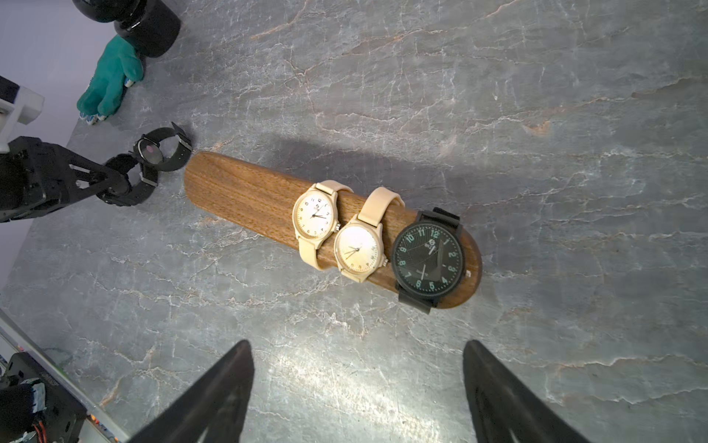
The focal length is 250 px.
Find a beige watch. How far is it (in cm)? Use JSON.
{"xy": [315, 220], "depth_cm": 16.5}
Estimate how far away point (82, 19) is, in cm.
51.3
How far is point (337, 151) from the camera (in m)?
0.279
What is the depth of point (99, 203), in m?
0.405
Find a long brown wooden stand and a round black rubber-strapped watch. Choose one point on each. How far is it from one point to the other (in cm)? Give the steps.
Long brown wooden stand: at (244, 192), depth ≈ 19.9 cm
Round black rubber-strapped watch: at (429, 253), depth ≈ 13.8 cm
Offset across the image ≈ 13.5 cm
Depth offset = 19.9 − 13.8 = 6.1 cm
Total distance = √(offset across the image² + depth offset²) = √(13.5² + 6.1²) = 14.8 cm
